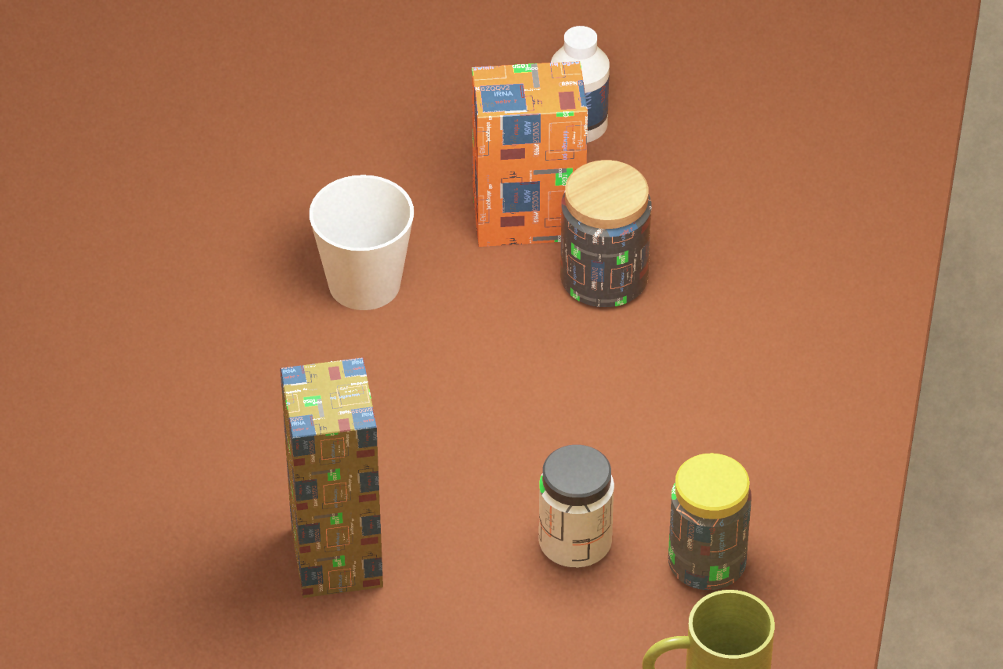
**Question:** Can you tell how far the spot at pixel (407, 30) is from the camera?
**Answer:** approx. 3.45 m

**Question:** How far away from the viewer does the jar at pixel (709, 522) sit?
**Answer:** approx. 2.93 m

**Question:** Length of the straight line joining the box at pixel (525, 148) and the jar at pixel (709, 522)?
**Answer:** approx. 0.42 m

**Question:** distance from camera to the box at pixel (525, 148)?
**Answer:** approx. 3.17 m

**Question:** Out of the spot at pixel (1002, 157) and the spot at pixel (331, 270), which one is the farther away?
**Answer:** the spot at pixel (1002, 157)

**Question:** Range to the spot at pixel (323, 464)?
**Answer:** approx. 2.87 m

